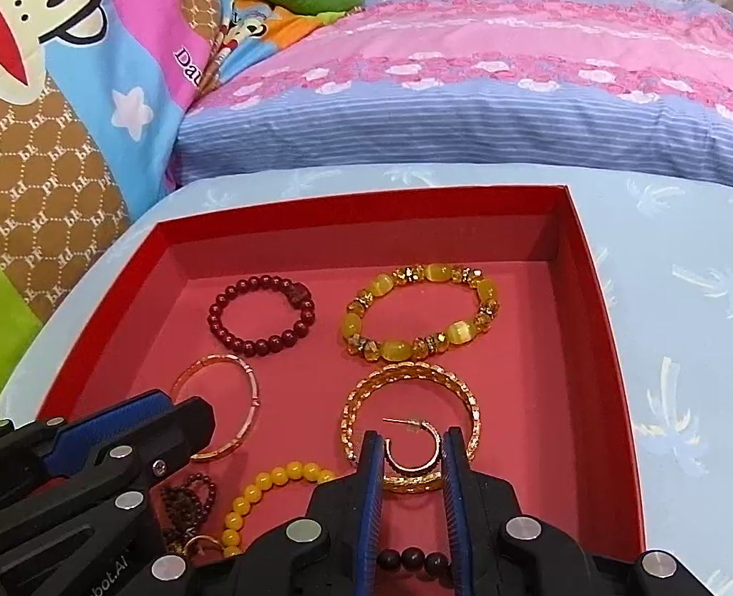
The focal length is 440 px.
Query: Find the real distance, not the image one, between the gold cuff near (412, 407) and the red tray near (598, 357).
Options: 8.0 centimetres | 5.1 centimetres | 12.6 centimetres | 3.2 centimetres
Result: 8.0 centimetres
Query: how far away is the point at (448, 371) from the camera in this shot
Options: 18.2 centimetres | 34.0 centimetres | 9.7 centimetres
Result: 18.2 centimetres
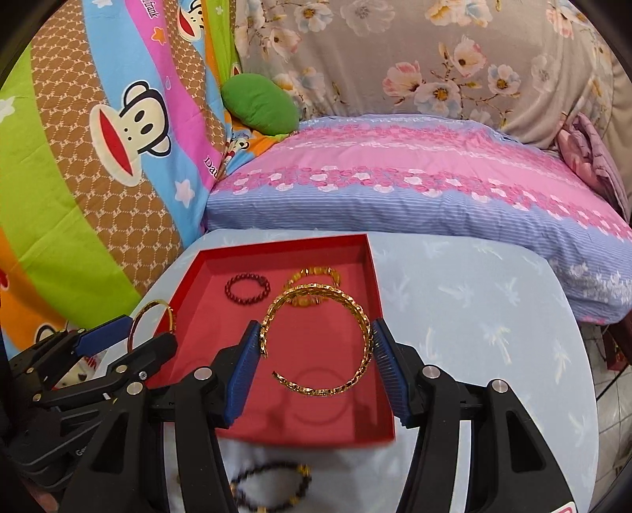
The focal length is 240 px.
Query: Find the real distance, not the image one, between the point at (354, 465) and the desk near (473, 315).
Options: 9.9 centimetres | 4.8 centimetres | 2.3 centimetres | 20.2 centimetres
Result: 20.2 centimetres
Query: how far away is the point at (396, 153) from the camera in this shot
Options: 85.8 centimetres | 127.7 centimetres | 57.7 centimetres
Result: 57.7 centimetres
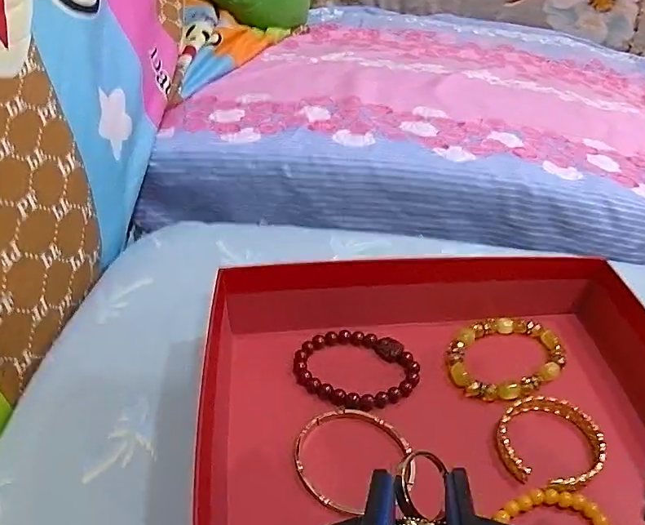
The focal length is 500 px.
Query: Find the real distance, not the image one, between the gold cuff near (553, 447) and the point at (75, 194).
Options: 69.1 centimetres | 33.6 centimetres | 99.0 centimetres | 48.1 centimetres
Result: 33.6 centimetres
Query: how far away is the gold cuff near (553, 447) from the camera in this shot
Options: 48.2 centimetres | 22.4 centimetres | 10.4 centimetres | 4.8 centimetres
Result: 22.4 centimetres
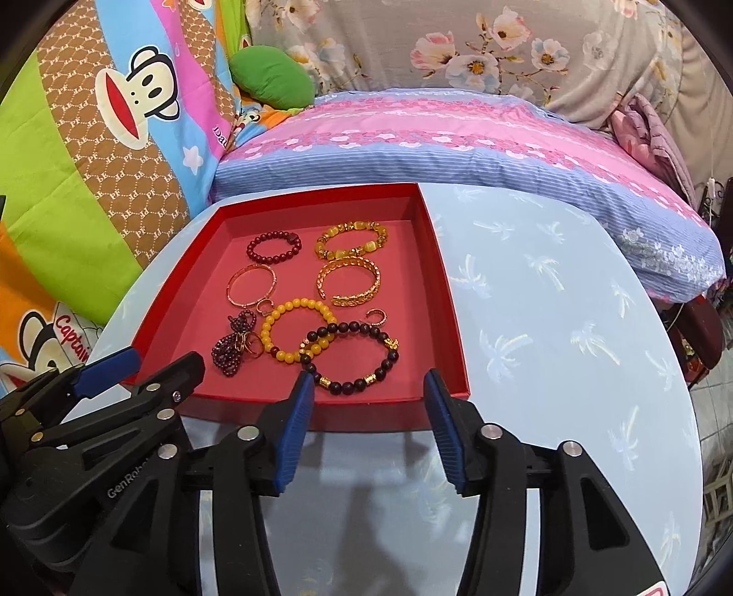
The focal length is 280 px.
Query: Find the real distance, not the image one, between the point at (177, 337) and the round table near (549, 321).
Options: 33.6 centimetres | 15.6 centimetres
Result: 33.6 centimetres
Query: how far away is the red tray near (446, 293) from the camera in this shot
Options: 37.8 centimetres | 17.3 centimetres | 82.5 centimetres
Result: 17.3 centimetres
